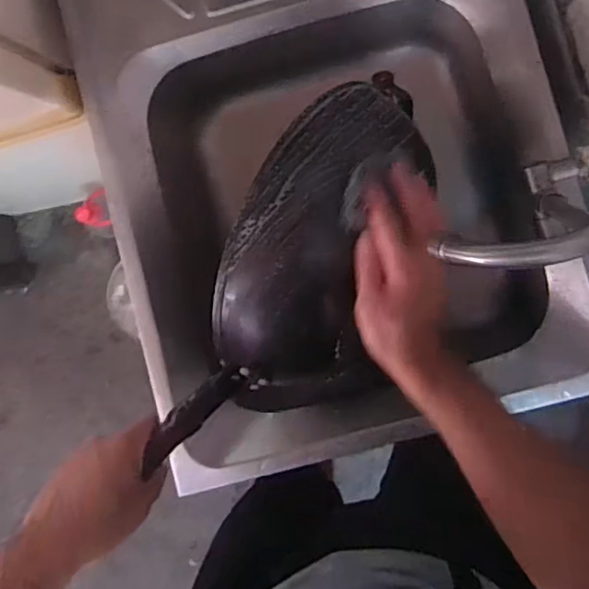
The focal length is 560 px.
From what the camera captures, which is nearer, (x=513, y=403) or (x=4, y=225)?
(x=513, y=403)

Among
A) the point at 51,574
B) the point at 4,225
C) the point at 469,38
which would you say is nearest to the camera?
the point at 51,574

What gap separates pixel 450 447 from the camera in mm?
471

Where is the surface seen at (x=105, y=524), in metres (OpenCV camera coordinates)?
(-0.142, 0.171, 0.493)

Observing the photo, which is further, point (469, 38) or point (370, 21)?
point (370, 21)

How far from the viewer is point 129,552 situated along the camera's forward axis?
1573 mm

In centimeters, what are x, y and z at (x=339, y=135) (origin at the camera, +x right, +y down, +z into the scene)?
(4.1, -14.4, 48.1)

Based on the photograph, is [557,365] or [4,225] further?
[4,225]

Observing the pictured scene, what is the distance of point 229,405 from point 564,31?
557 mm

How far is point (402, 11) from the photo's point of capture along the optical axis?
671 millimetres

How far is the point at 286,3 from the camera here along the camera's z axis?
59.7 centimetres

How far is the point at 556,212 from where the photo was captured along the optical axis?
44.3cm

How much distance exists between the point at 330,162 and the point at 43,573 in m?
0.37

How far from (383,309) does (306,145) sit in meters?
0.15

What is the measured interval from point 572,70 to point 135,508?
1.963 ft

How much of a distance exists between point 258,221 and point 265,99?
1.159 ft

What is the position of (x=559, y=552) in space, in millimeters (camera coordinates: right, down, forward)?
(188, 177, 415)

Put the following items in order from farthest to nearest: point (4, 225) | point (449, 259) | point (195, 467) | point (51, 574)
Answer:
point (4, 225) > point (195, 467) > point (51, 574) > point (449, 259)

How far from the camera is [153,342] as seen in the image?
654 mm

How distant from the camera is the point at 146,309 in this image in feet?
2.15

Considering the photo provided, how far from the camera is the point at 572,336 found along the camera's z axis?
1.980 feet

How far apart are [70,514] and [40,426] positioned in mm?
1260

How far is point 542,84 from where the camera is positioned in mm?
547
